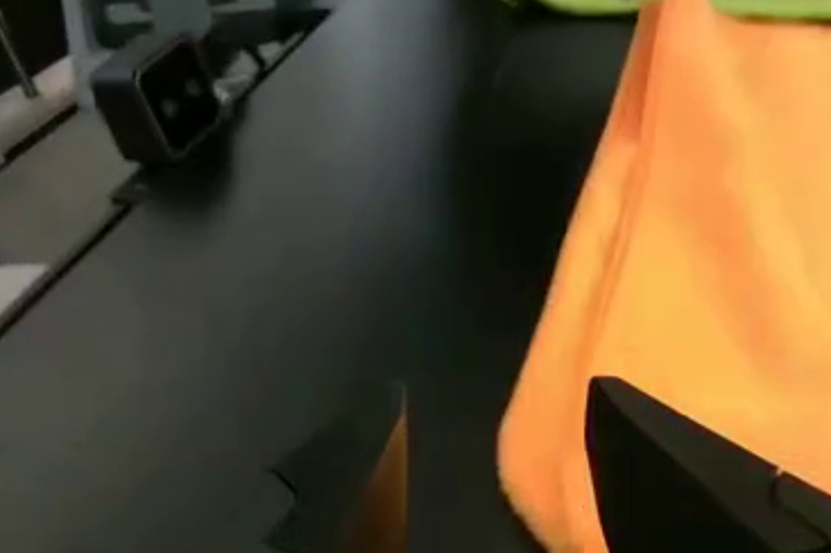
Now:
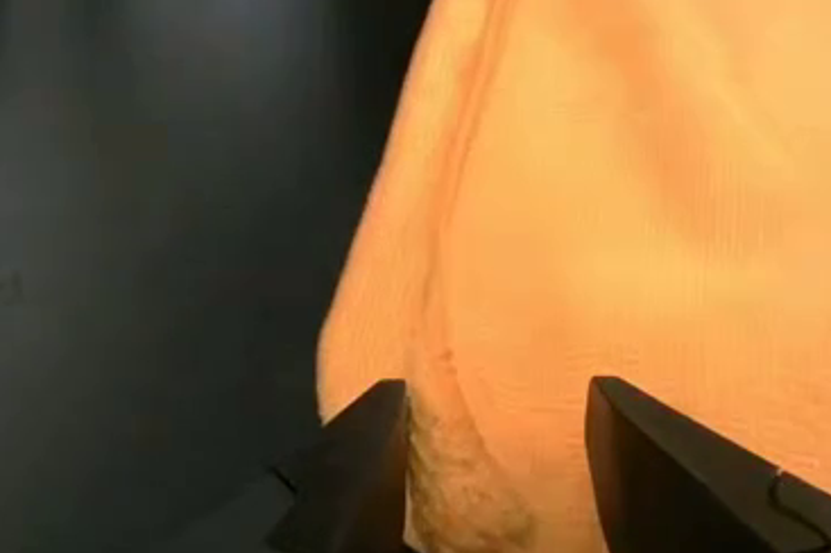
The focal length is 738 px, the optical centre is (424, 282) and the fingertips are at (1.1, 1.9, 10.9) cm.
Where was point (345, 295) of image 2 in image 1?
[517, 409]
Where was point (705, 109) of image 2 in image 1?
[790, 291]
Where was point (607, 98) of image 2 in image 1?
[710, 276]
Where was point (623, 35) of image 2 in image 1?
[723, 231]
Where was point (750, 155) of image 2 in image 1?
[824, 326]
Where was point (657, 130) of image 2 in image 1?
[747, 301]
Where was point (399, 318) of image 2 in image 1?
[555, 421]
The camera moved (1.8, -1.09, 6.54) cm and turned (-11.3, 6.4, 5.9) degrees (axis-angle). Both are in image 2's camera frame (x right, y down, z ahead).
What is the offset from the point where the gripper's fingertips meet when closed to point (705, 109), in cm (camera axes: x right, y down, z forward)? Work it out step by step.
In image 1: (790, 291)
Lens distortion: small, but the point shifts too little to triangulate reliably
Depth by eye ≈ 16.2 cm
Right of the camera = (x - centre x) × depth / focal length = (705 - 424) × 16.2 / 738 = 6.2 cm
Down from the camera = (y - centre y) × depth / focal length = (109 - 282) × 16.2 / 738 = -3.8 cm
Offset = (right, down, depth) - fingertips = (6.2, -3.8, 16.2) - (1.1, 1.9, 10.9) = (5.1, -5.7, 5.3) cm
Would closing now pinch that exact spot? no
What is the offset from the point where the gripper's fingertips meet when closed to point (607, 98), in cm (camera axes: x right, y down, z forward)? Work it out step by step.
In image 1: (710, 276)
Lens distortion: small, but the point shifts too little to triangulate reliably
Depth by eye ≈ 16.9 cm
Right of the camera = (x - centre x) × depth / focal length = (607 - 424) × 16.9 / 738 = 4.2 cm
Down from the camera = (y - centre y) × depth / focal length = (98 - 282) × 16.9 / 738 = -4.2 cm
Offset = (right, down, depth) - fingertips = (4.2, -4.2, 16.9) - (1.1, 1.9, 10.9) = (3.1, -6.1, 6.0) cm
Would closing now pinch that exact spot? no
